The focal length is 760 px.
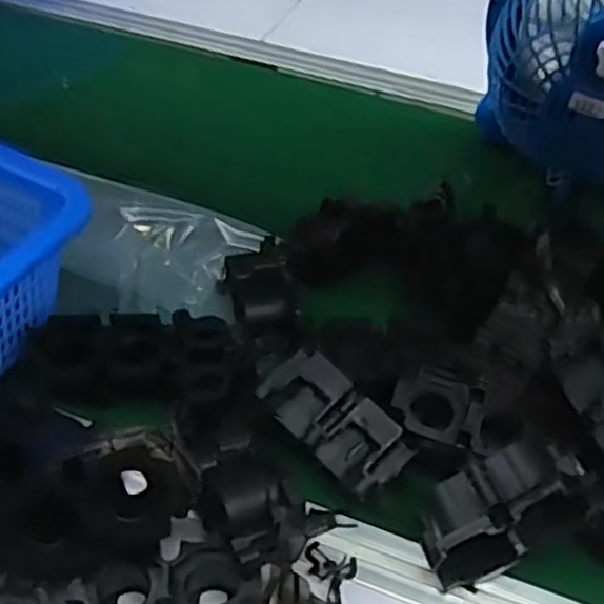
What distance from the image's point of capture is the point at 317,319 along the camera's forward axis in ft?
1.813

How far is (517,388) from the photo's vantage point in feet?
1.637

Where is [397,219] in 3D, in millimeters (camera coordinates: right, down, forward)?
(82, -70, 661)

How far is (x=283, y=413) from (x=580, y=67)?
1.166 ft

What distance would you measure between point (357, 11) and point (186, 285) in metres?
0.534

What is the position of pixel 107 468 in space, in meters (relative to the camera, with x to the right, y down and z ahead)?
(-0.104, 0.090, 0.402)

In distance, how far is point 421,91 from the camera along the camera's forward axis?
2.844 feet

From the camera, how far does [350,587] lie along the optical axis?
43.3cm

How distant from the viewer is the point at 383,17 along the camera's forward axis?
38.88 inches

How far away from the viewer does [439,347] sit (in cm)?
51.9

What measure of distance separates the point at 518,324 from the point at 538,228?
0.070 metres

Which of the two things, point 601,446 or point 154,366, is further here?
point 154,366

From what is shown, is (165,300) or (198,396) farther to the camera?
(165,300)

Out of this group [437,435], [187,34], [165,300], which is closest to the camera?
[437,435]

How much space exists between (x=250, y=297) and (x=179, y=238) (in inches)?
4.43

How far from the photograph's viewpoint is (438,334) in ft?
1.751

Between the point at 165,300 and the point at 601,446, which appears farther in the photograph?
the point at 165,300

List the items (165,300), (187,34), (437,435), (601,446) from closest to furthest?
(601,446) < (437,435) < (165,300) < (187,34)

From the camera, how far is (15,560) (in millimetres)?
401

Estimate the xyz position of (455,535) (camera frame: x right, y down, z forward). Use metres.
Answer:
(0.085, 0.130, 0.418)

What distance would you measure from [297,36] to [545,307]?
0.593 m

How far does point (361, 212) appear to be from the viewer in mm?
625

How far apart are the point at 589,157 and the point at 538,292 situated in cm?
20.5
